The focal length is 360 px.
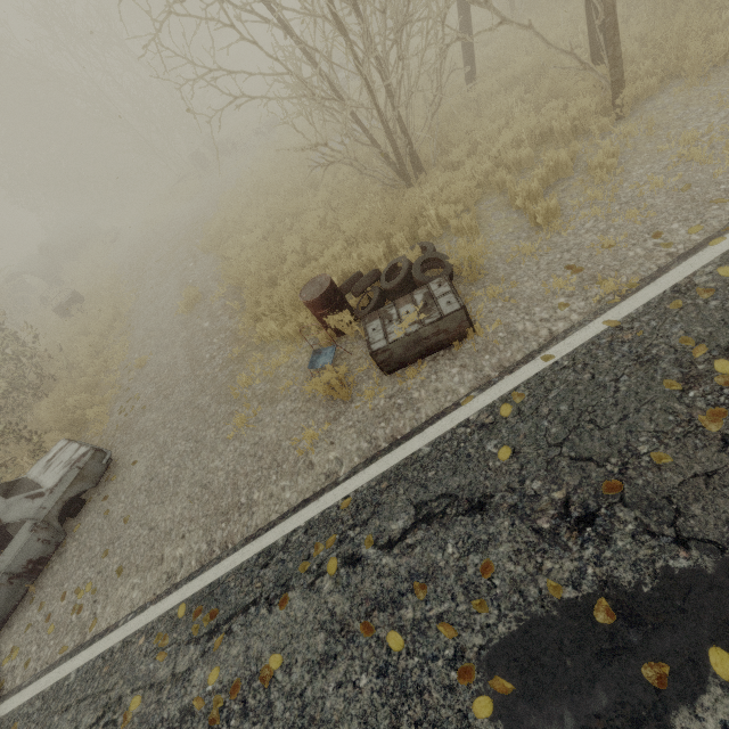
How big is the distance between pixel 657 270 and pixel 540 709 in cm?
411

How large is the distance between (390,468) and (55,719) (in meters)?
4.66

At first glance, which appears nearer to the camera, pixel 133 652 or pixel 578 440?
pixel 578 440

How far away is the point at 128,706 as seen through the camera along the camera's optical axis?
12.1 ft

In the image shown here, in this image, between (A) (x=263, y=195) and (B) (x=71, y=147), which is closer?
(A) (x=263, y=195)

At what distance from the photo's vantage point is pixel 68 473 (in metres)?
6.38

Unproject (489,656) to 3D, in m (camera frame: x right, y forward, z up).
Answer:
(0.88, 2.56, -2.05)

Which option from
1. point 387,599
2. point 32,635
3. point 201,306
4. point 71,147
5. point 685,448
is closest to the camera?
point 685,448

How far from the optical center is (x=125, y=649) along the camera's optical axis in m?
4.16

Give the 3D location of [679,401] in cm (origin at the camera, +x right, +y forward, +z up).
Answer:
(255, 296, -30)

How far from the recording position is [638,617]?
2322 mm

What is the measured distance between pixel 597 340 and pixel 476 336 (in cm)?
134

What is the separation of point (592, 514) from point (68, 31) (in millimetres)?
30585

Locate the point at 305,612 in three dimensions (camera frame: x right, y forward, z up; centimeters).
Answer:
(-55, 340, -231)

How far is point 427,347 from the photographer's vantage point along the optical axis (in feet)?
15.5

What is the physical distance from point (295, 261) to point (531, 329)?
552cm

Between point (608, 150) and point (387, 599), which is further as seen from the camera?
point (608, 150)

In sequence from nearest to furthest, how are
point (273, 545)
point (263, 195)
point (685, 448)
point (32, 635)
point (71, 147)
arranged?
point (685, 448) → point (273, 545) → point (32, 635) → point (263, 195) → point (71, 147)

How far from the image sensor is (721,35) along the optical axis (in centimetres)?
561

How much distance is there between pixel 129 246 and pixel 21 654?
2100 centimetres

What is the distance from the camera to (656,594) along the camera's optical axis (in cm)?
235

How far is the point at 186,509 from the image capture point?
5324 mm

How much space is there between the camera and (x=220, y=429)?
19.9ft
